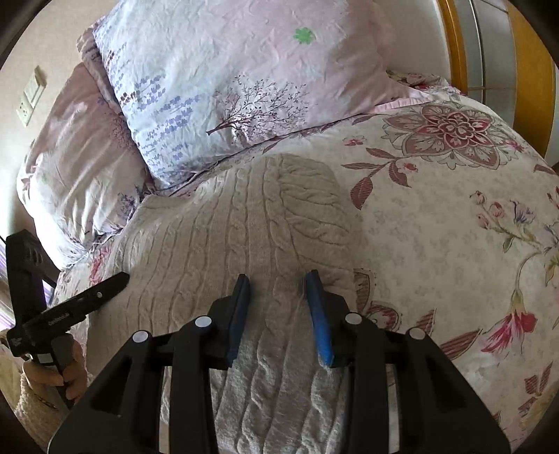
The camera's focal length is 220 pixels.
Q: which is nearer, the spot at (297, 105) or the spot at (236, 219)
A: the spot at (236, 219)
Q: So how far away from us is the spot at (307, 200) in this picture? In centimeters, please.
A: 15.0cm.
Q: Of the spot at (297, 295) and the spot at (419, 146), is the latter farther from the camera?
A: Yep
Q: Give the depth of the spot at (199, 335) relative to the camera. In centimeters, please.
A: It's 6.8cm away.
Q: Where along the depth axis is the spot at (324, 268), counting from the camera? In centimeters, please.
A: 12.1cm or so.
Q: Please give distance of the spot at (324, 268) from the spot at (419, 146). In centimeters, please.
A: Somewhere around 17.6cm.
